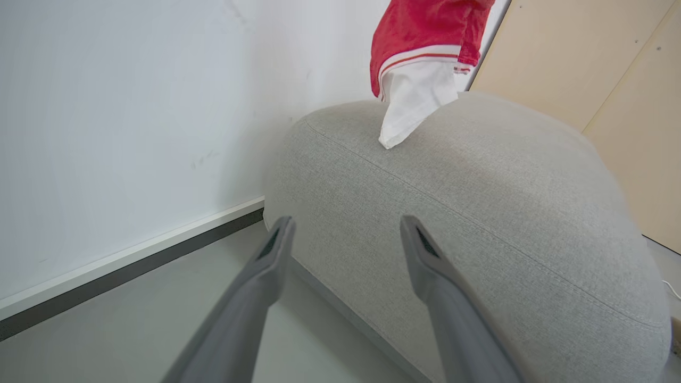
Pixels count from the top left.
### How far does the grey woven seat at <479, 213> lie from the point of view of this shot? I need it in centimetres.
29.1 cm.

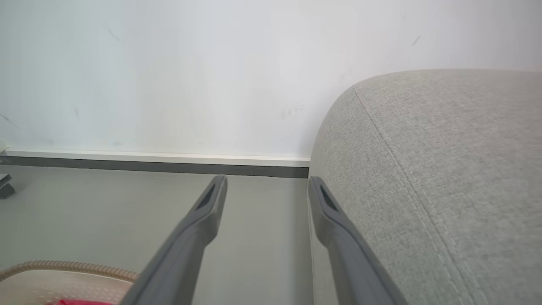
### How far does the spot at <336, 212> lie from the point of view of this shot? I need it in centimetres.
8.2 cm.

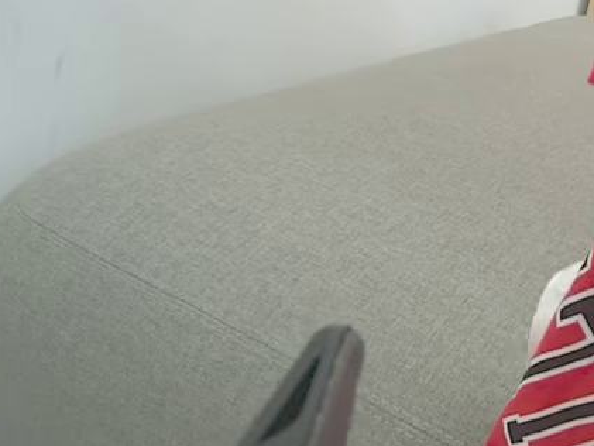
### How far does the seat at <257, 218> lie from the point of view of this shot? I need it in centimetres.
46.6 cm.

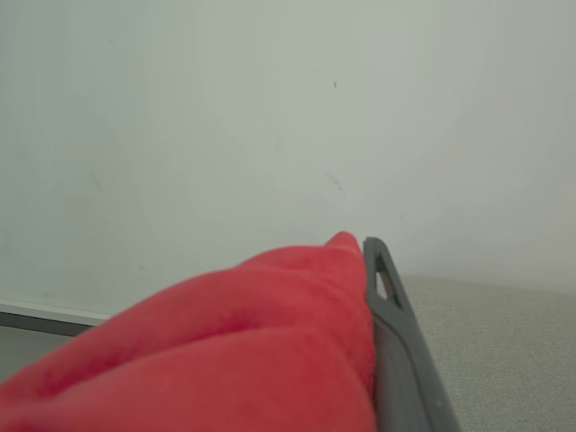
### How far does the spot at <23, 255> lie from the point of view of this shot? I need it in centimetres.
86.9 cm.

